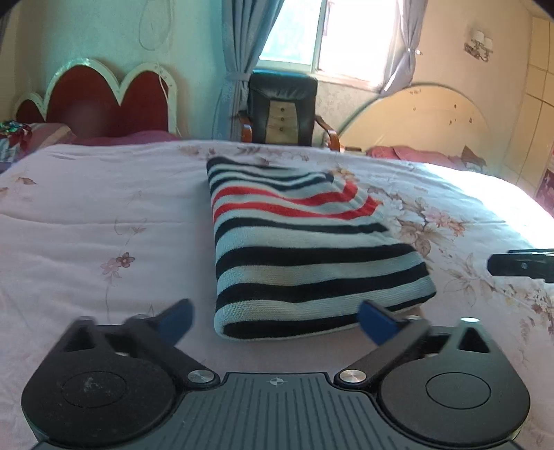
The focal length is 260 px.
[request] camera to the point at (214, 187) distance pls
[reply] around 0.340 metres
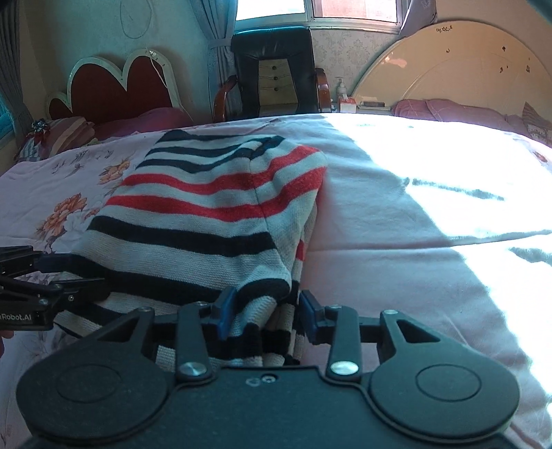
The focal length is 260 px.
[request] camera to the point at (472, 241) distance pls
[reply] around 0.194 metres
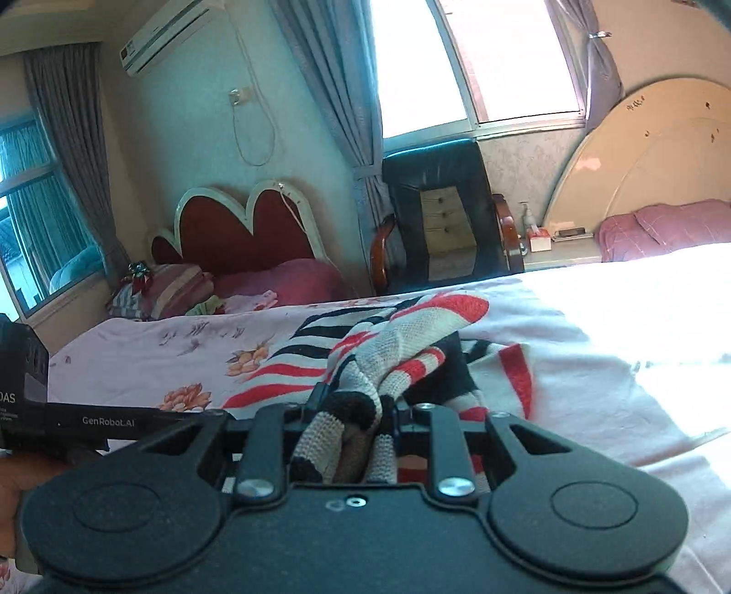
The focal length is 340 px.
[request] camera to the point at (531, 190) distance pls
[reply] around 1.355 metres
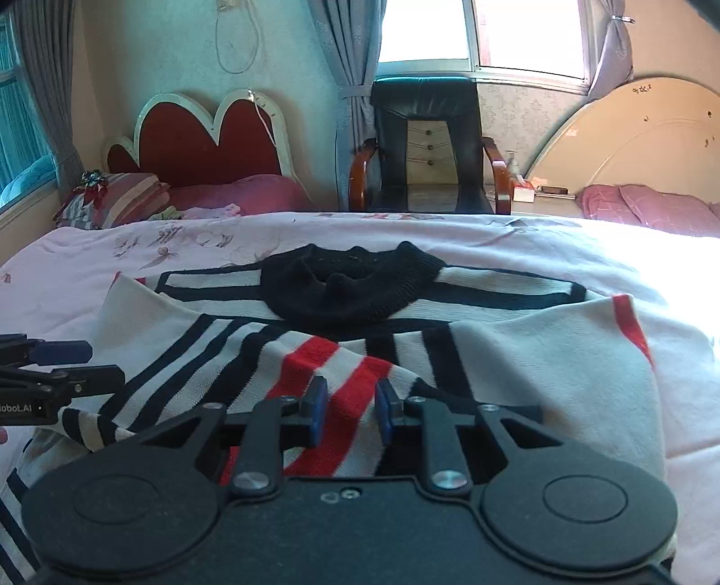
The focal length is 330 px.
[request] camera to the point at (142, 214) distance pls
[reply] around 1.403 metres
